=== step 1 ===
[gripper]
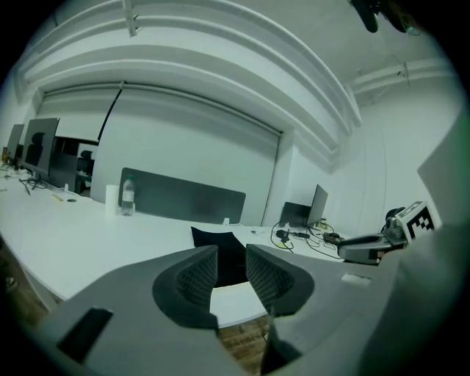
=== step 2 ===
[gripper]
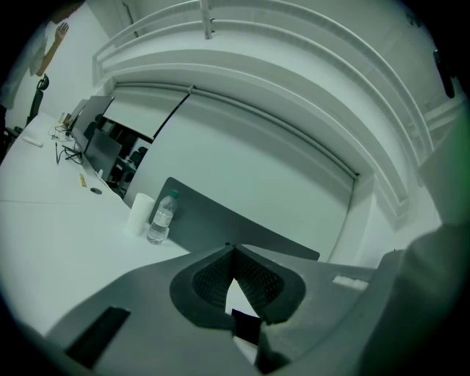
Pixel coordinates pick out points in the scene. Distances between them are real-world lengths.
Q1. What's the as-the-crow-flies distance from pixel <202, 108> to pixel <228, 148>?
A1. roughly 452 mm

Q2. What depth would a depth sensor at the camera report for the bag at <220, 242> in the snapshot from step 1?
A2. roughly 470 mm

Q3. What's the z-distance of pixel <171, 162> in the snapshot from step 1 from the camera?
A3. roughly 807 mm

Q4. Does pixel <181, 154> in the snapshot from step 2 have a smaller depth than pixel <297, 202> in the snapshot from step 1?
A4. yep

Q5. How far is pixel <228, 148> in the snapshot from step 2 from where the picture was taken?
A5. roughly 739 mm

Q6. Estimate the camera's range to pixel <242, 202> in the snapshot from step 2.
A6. roughly 699 mm

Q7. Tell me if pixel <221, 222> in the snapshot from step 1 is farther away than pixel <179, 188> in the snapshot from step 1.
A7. yep

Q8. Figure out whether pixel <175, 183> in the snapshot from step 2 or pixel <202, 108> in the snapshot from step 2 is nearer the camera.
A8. pixel <175, 183> in the snapshot from step 2

